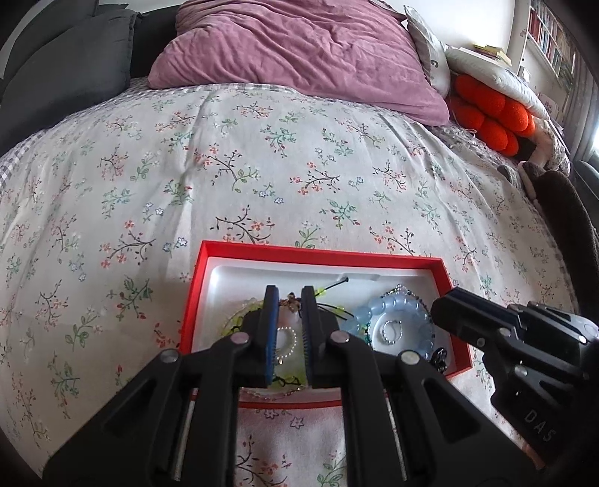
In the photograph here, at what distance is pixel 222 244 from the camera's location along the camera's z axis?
136 millimetres

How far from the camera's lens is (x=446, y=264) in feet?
0.725

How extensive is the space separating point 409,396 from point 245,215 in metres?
0.196

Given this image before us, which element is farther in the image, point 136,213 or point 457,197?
point 457,197

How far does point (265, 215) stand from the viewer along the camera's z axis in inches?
8.64

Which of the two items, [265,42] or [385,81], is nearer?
[265,42]

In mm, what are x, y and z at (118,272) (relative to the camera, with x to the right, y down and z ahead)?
(-147, 31, 157)

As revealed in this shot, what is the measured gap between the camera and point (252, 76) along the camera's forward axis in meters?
0.411

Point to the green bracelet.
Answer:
[233,323]

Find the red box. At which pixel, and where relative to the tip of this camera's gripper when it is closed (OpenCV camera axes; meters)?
(314, 255), offset (0.016, -0.022, 0.016)

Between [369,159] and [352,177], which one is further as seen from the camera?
[369,159]

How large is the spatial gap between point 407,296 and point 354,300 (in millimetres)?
42

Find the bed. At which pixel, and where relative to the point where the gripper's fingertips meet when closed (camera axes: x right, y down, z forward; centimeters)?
(262, 157), offset (-3.2, -12.7, 12.9)

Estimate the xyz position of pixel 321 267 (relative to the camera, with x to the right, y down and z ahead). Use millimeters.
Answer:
(21, 21, 152)

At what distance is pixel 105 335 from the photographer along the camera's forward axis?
0.121 metres

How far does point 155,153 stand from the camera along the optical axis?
241mm

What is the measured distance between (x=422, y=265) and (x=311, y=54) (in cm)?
51.2

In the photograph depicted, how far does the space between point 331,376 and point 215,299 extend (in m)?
0.087

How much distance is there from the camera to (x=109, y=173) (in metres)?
0.229

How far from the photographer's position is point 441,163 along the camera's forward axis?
32.1 centimetres
